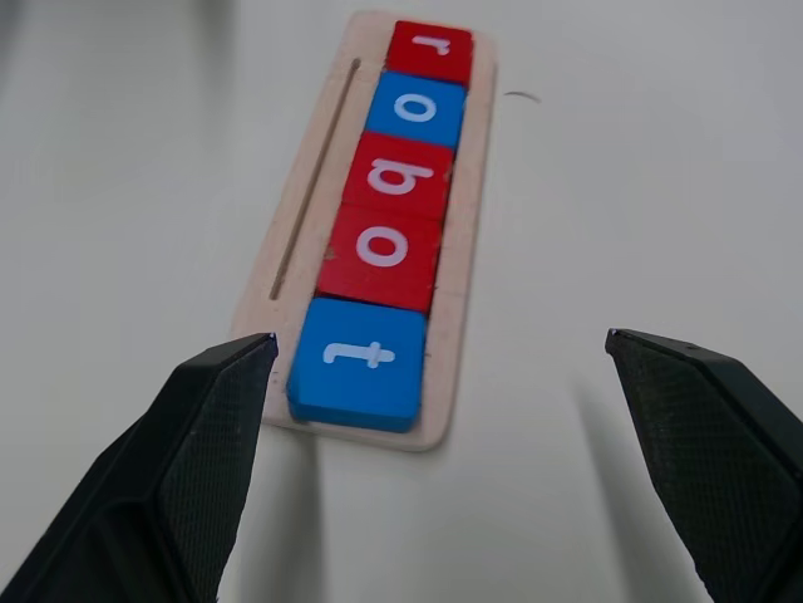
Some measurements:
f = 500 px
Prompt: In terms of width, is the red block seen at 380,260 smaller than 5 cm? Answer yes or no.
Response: yes

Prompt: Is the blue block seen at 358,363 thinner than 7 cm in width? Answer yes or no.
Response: yes

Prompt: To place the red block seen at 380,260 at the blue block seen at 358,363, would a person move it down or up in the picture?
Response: down

